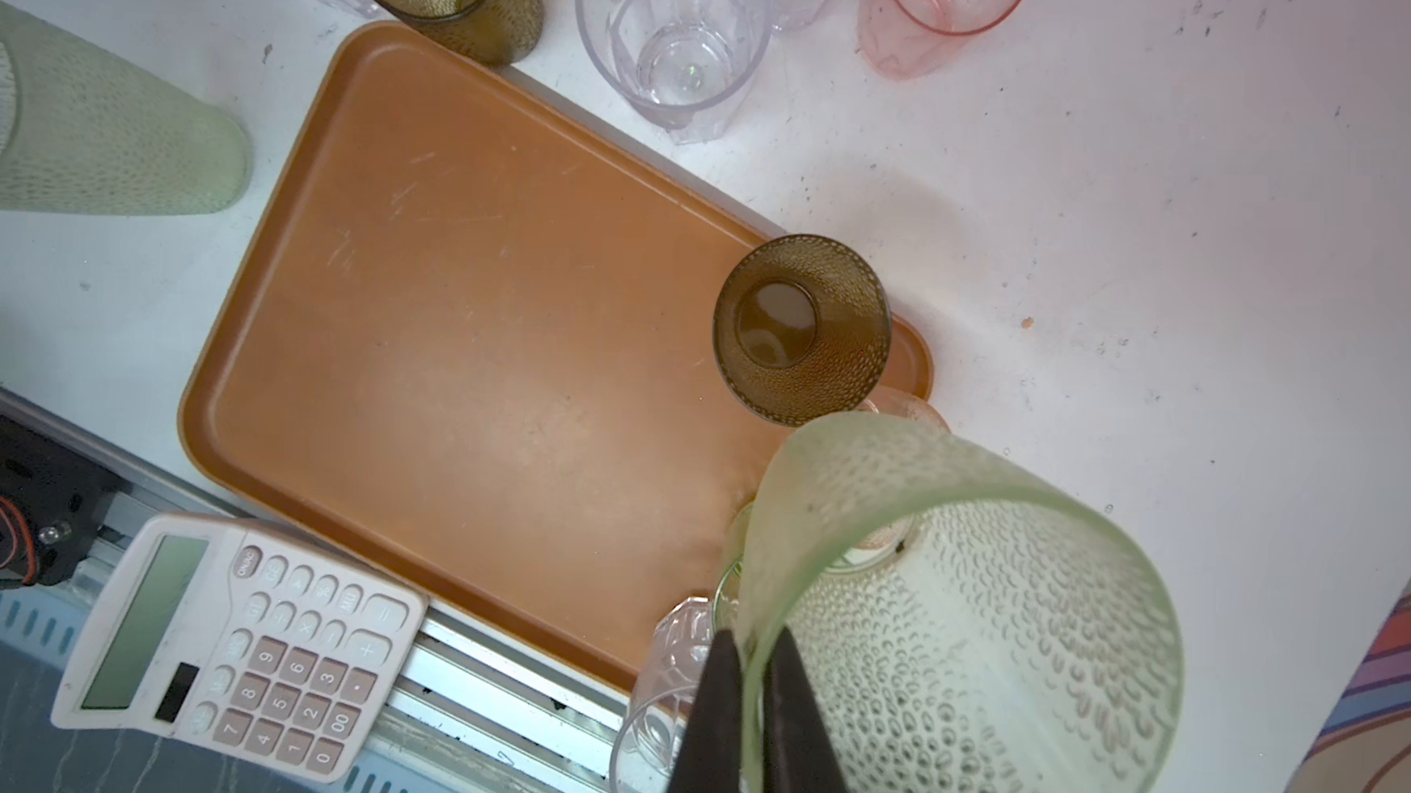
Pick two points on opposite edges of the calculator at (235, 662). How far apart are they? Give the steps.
True span ≈ 12.1 cm
Edge pixels: (201, 745), (287, 537)
Apparent span = √((287 − 201)² + (745 − 537)²) = 225 px
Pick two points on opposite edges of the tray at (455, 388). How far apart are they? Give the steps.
True span ≈ 27.2 cm
Edge pixels: (393, 573), (615, 145)
Apparent span = √((615 − 393)² + (573 − 145)²) = 482 px
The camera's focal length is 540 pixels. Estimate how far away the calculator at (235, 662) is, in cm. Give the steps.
Distance from the camera = focal length × true span / apparent span = 540 × 12.1 / 225 = 29.0 cm
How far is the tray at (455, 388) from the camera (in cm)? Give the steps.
Distance from the camera = focal length × true span / apparent span = 540 × 27.2 / 482 = 30.5 cm
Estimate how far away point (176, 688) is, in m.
0.30
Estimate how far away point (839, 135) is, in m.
0.32
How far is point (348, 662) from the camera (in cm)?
31.9
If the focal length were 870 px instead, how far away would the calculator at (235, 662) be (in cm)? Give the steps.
Distance from the camera = focal length × true span / apparent span = 870 × 12.1 / 225 = 46.8 cm
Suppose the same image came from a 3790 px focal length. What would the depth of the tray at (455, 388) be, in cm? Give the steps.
Distance from the camera = focal length × true span / apparent span = 3790 × 27.2 / 482 = 213.9 cm
